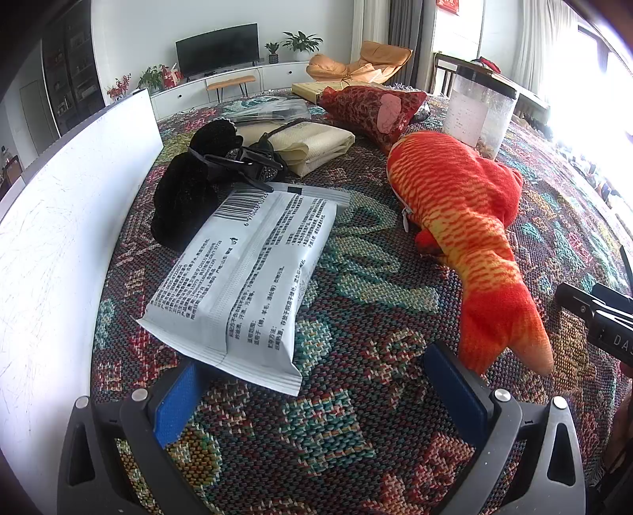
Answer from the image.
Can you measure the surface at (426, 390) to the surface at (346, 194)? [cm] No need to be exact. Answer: About 12 cm
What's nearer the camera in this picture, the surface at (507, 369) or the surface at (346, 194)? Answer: The surface at (507, 369)
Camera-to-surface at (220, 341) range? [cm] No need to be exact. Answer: About 9 cm
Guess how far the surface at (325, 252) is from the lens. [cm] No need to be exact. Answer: About 15 cm
